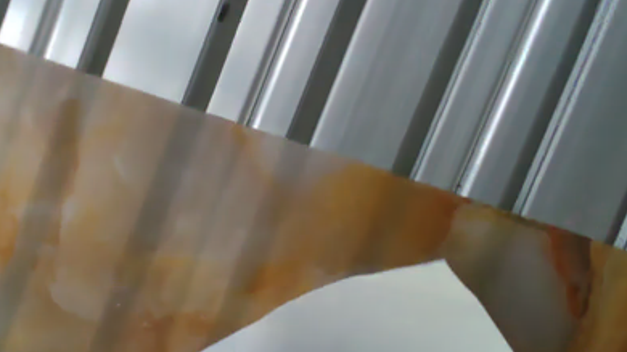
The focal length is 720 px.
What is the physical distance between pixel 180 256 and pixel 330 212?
0.187ft

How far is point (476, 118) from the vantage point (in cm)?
26.9

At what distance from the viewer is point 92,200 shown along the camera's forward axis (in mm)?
258

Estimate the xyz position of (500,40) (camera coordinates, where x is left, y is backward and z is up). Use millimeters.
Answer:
(-66, -269, 48)

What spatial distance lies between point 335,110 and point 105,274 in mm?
103

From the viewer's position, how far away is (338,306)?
0.264m

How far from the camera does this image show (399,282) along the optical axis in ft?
0.868

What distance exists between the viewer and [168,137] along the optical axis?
0.851 feet

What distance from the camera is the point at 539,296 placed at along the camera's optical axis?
0.271 meters

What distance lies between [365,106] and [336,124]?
0.012m

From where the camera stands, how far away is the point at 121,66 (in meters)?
0.258

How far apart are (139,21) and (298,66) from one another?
60 mm

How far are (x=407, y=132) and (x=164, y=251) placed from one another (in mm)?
98

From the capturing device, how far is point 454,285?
0.870 feet

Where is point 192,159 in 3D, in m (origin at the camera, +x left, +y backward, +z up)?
(0.044, -0.260, 0.006)

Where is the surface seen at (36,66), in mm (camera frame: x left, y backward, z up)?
(100, -255, 39)

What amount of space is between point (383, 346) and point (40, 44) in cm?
16.5

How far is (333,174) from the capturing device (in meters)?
0.264
